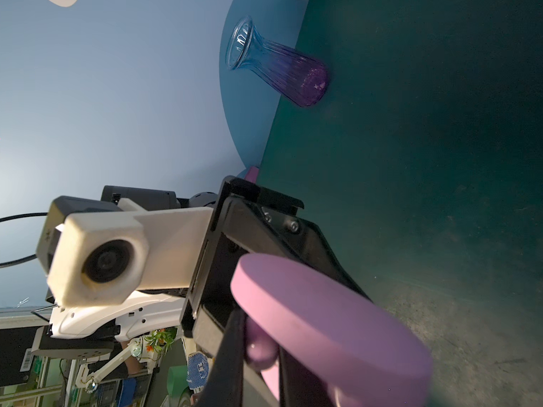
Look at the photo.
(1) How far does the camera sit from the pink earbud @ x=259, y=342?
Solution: 81 millimetres.
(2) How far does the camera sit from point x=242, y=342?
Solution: 79 millimetres.
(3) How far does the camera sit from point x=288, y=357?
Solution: 72 millimetres.
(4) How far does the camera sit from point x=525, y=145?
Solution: 292 millimetres.
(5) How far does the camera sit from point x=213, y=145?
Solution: 687 millimetres.
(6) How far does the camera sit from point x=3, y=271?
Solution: 503 millimetres.
